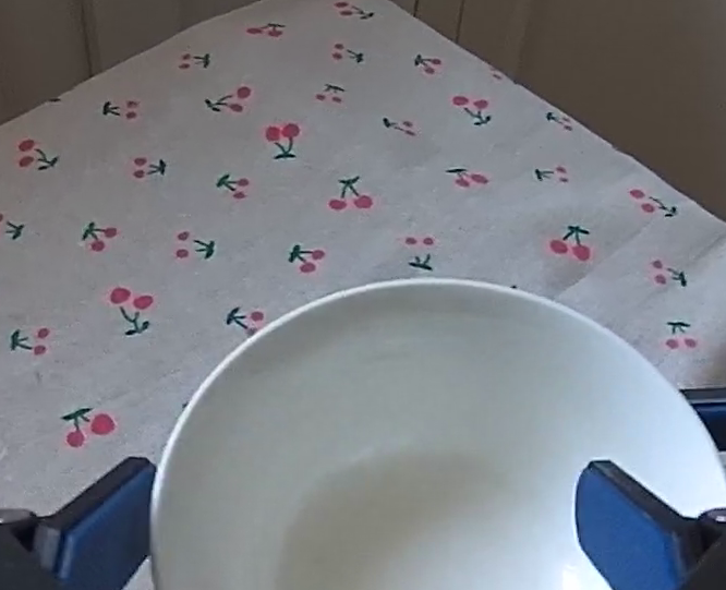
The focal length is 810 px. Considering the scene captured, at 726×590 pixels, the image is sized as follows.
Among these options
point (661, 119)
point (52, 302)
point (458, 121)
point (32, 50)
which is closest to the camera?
point (52, 302)

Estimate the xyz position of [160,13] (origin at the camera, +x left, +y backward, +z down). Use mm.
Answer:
(160, -600, -220)

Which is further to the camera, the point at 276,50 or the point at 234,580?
the point at 276,50

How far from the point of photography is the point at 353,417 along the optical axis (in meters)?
0.166

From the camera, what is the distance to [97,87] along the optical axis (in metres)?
0.292

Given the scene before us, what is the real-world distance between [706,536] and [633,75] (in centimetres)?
66.9

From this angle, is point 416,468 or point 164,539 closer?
point 164,539

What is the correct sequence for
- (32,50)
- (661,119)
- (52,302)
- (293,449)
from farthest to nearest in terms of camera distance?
(661,119)
(32,50)
(52,302)
(293,449)

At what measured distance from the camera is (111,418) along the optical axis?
208mm

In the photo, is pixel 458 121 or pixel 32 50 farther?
pixel 32 50

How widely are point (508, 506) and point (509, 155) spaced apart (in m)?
0.152

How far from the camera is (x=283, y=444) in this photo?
0.516 ft

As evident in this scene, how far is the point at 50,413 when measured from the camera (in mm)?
206

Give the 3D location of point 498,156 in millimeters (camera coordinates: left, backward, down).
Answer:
(-48, -285, -49)

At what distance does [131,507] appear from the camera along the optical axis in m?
0.123

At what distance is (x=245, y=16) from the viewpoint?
12.77 inches

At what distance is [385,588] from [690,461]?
0.217ft

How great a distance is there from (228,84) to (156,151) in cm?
4.3

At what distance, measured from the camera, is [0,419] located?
0.667ft

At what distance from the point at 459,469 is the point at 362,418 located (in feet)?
0.082

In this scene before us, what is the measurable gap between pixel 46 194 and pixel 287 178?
0.268 feet

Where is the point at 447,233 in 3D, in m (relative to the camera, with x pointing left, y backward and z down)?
(-0.027, -0.258, -0.019)

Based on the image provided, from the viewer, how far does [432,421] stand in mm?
172
